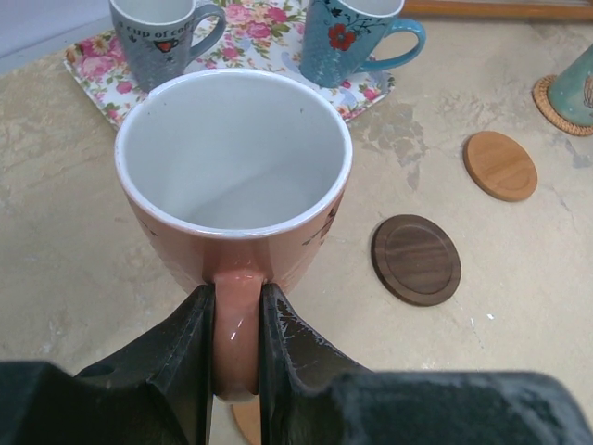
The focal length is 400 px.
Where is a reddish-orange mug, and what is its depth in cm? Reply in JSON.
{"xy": [233, 146], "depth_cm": 17.6}
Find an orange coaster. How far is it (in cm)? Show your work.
Location: (498, 164)
Endpoints: (471, 137), (529, 196)
Span in pixels = √((529 − 471)² + (196 − 137)²) = 83 px
Real span ≈ 8.9 cm
Depth = focal length × real span / span in pixels = 400 × 8.9 / 83 = 42.9 cm
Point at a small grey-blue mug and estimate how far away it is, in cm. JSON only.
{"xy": [155, 23], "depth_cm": 30.3}
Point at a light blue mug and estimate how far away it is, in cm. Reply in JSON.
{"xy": [348, 25], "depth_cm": 35.2}
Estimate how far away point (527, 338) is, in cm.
36.6
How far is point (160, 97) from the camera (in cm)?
14.9
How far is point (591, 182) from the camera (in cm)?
47.3
